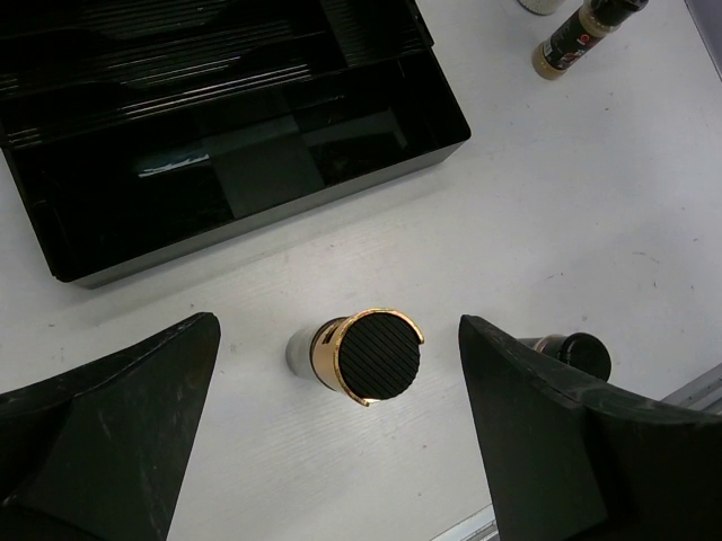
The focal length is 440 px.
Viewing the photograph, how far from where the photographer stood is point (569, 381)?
88 millimetres

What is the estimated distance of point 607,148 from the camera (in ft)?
1.54

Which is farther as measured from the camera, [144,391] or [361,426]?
[361,426]

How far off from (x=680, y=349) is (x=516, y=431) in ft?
1.54

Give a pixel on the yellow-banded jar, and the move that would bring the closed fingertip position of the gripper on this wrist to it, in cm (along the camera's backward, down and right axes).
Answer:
(367, 358), offset (-4.1, 1.9, 1.2)

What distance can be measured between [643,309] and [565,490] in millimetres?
457

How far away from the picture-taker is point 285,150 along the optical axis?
0.37 meters

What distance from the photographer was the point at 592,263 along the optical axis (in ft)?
1.45

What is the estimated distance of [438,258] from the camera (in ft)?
1.30

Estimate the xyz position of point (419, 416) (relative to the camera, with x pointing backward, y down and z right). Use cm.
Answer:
(-36.9, 11.8, 5.6)

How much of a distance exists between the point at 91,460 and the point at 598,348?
1.019ft

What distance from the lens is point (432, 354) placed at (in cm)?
38.1

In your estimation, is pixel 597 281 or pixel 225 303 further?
pixel 597 281

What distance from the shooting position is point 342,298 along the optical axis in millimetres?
368

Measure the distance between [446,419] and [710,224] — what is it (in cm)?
38.7

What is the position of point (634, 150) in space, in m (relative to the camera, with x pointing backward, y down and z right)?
(-0.480, -0.136, 0.309)

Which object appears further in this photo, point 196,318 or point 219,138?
point 219,138

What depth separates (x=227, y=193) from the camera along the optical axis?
0.35 meters
